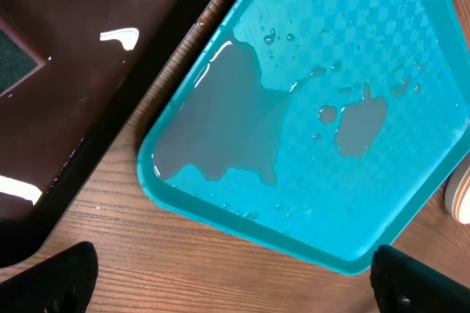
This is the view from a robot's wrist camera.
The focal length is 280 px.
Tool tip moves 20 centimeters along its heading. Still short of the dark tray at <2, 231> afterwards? No
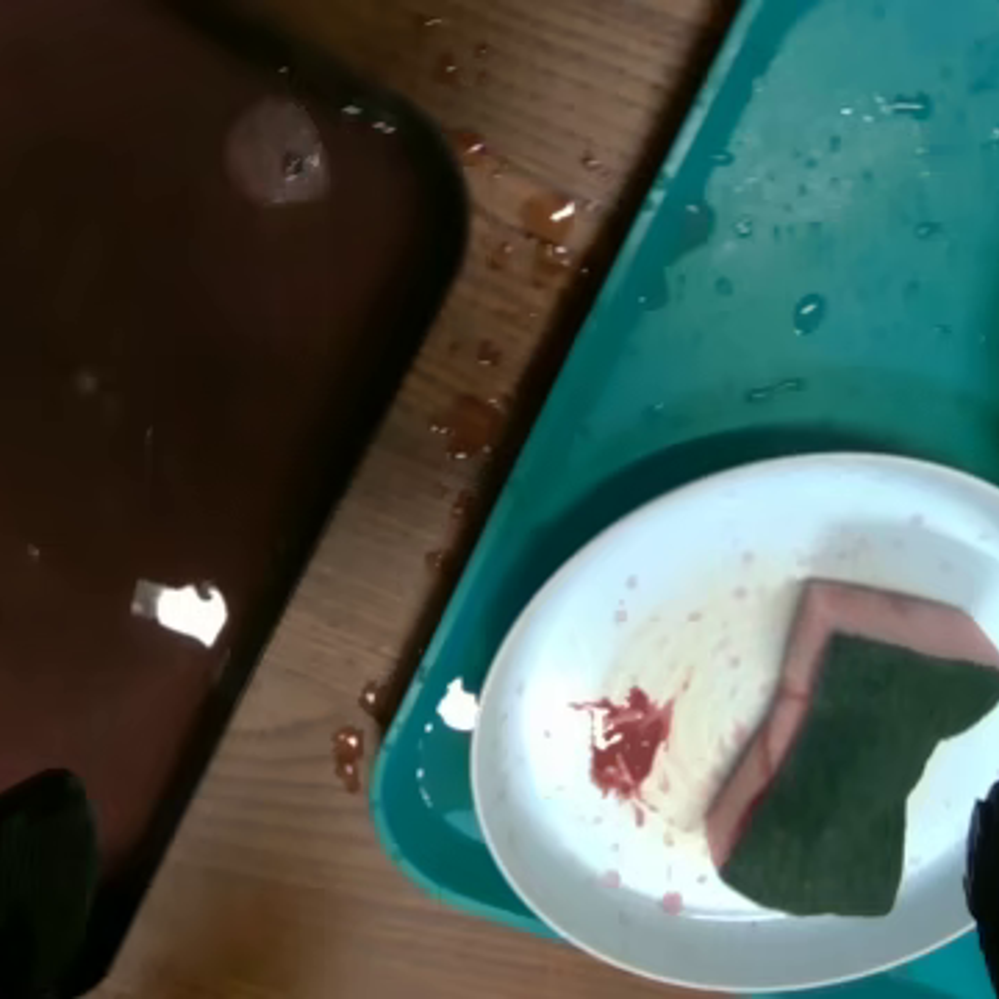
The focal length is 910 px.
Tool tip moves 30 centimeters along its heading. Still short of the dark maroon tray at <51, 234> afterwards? No
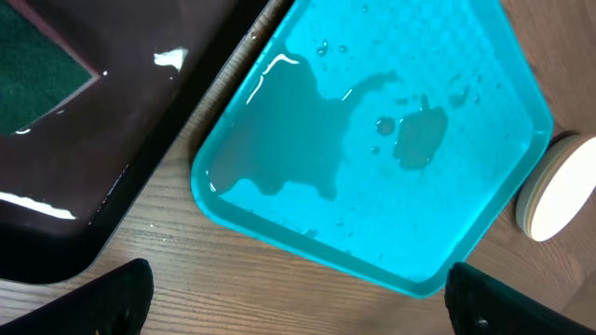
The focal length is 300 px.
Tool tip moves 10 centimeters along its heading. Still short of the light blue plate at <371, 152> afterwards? Yes
